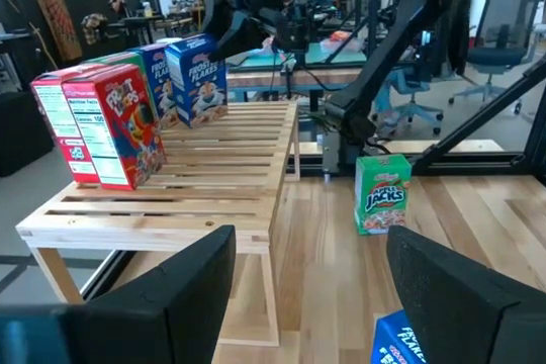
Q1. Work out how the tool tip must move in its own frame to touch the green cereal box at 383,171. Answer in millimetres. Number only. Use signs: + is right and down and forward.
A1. 131, 90, 362

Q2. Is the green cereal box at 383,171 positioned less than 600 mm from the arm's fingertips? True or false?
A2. true

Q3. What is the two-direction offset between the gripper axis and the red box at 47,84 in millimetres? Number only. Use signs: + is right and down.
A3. -252, -39

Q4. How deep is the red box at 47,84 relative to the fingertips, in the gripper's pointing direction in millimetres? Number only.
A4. 243

